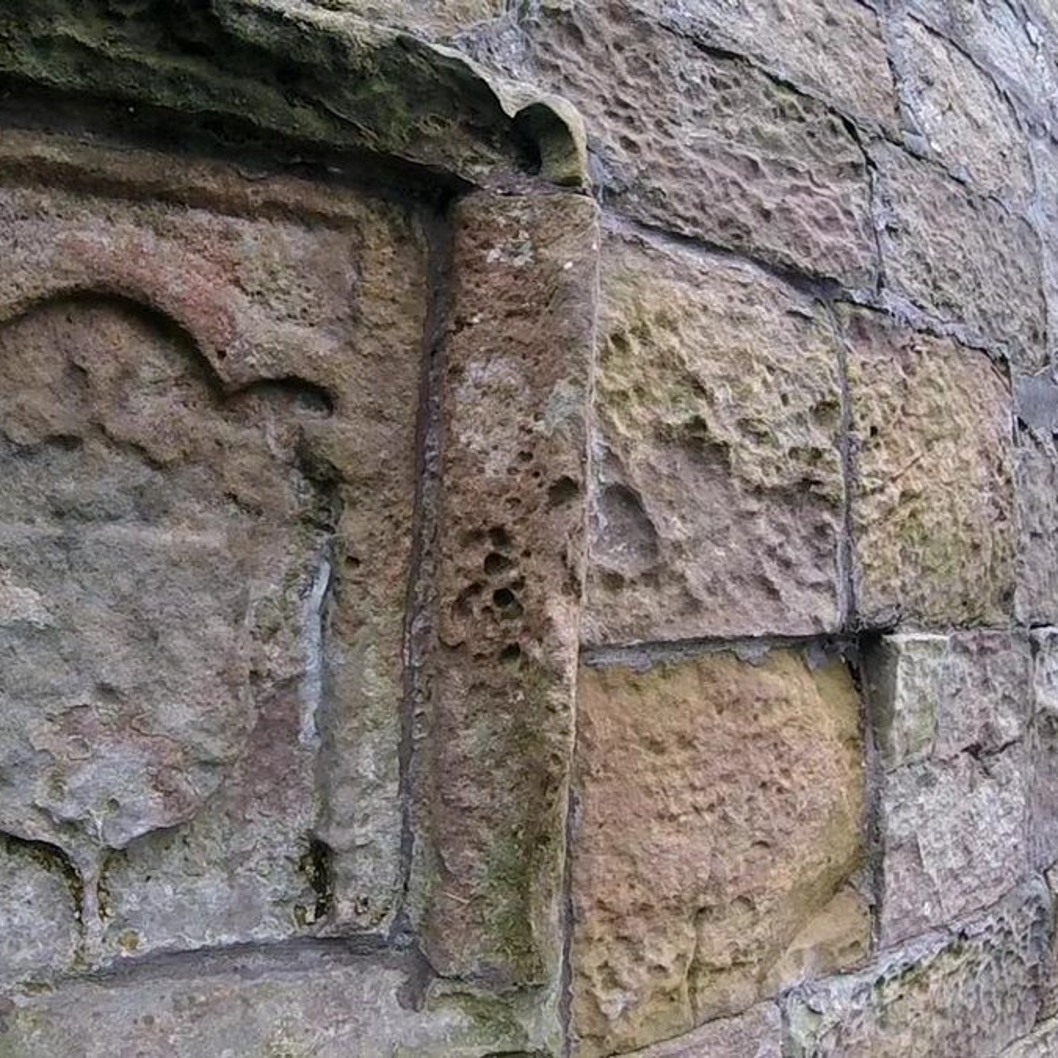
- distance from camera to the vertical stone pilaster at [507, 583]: 1.62 m
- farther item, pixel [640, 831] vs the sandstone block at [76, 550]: pixel [640, 831]
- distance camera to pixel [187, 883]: 1.58 m
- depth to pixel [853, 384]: 2.17 m
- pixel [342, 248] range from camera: 1.61 m
